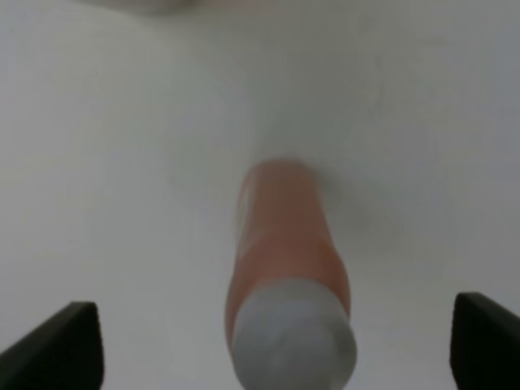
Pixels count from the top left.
(1) How would the gripper need to translate, in its own coordinates, for its tips to touch the bottle @ (x=285, y=244)? (Unit: millimetres) A rough figure will do. Say it as you would aloud.
Solution: right two millimetres, then up sixteen millimetres, then forward eleven millimetres
